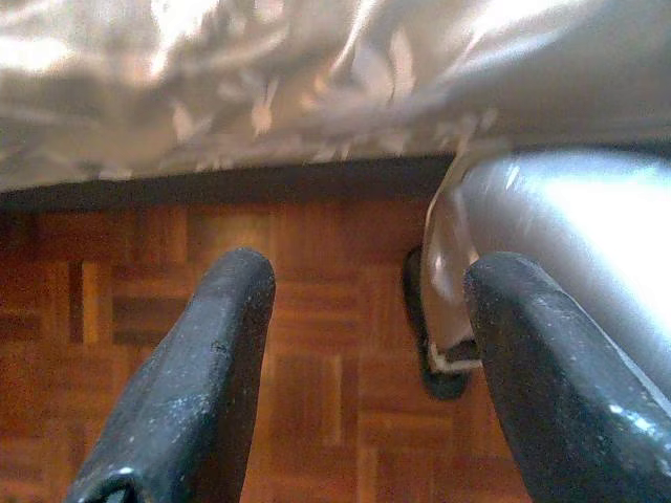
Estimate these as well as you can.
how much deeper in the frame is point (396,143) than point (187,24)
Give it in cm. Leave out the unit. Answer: 8.8
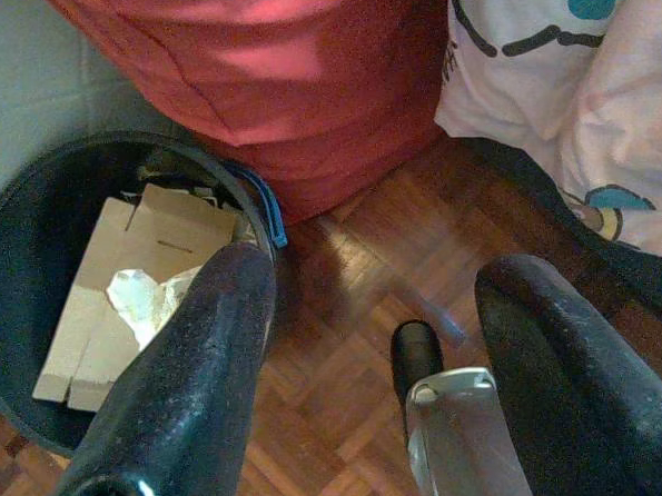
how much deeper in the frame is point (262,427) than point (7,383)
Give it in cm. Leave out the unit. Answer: 23.0
